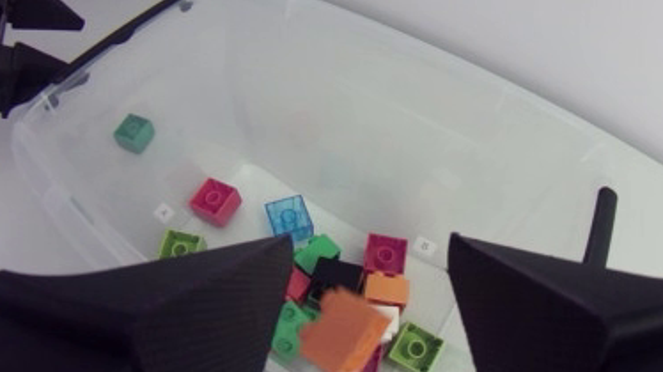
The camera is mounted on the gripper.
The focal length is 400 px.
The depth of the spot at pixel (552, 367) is 5.9 centimetres.
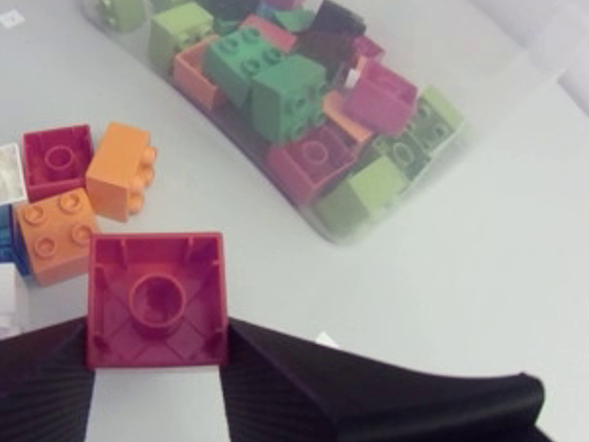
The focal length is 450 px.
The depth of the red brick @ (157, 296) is 10.1 centimetres.
